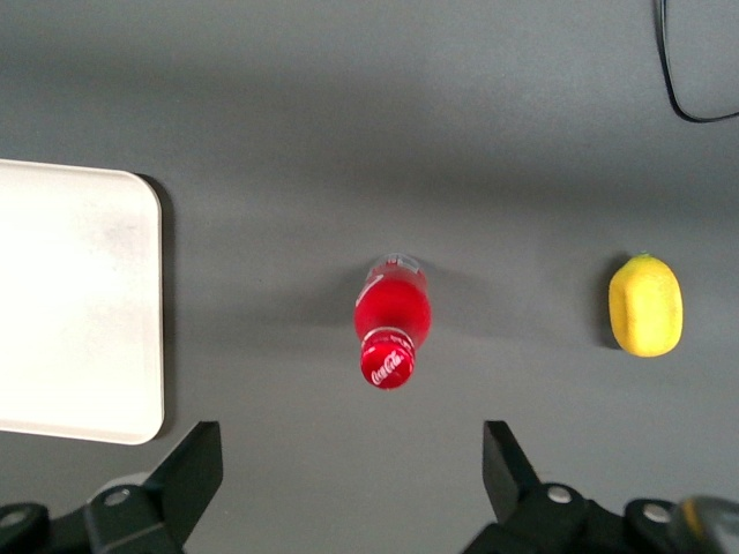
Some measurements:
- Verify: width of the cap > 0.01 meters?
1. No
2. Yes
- 2
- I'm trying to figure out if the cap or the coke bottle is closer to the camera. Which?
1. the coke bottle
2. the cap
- 2
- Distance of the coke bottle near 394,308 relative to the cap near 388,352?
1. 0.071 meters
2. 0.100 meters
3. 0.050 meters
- 3
